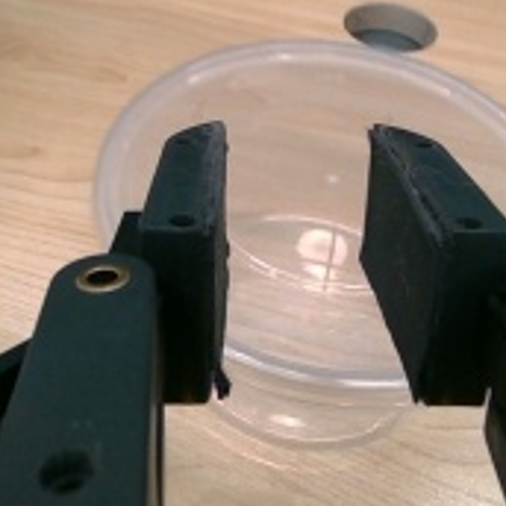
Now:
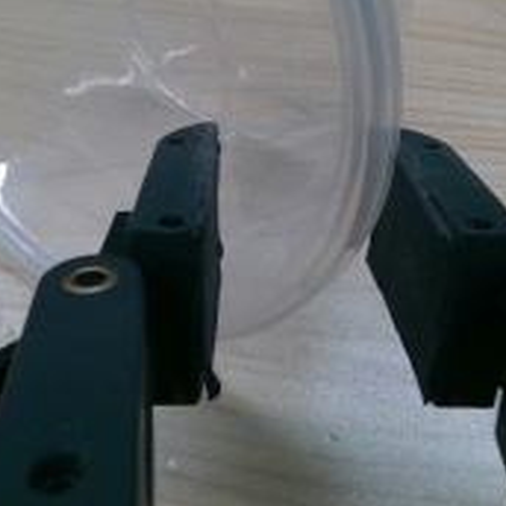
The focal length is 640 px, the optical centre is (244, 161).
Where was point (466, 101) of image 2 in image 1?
out of view
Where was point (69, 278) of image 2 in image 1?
on the gripper
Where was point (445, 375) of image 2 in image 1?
on the gripper
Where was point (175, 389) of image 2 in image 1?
on the gripper
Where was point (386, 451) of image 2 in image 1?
out of view
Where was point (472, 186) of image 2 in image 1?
on the gripper
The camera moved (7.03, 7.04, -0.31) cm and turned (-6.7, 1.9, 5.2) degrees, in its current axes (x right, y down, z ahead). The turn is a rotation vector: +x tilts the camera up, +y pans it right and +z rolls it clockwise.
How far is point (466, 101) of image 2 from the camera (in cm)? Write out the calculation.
In image 1: out of view, so can't triangulate
Depth by eye ≈ 19.3 cm
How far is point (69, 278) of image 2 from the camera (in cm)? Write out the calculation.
In image 1: it moves with the camera, so can't triangulate
Depth by eye ≈ 7.3 cm
